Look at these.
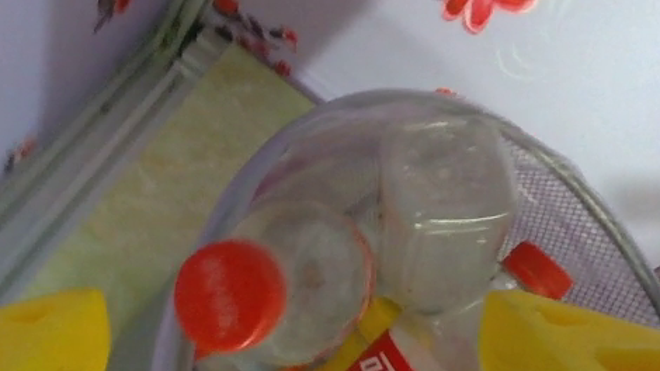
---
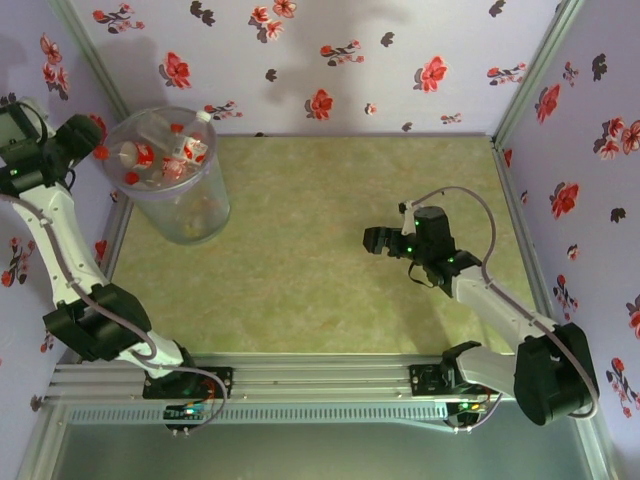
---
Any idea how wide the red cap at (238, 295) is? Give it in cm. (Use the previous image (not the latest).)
The red cap at (238, 295) has a width of 3.0 cm.
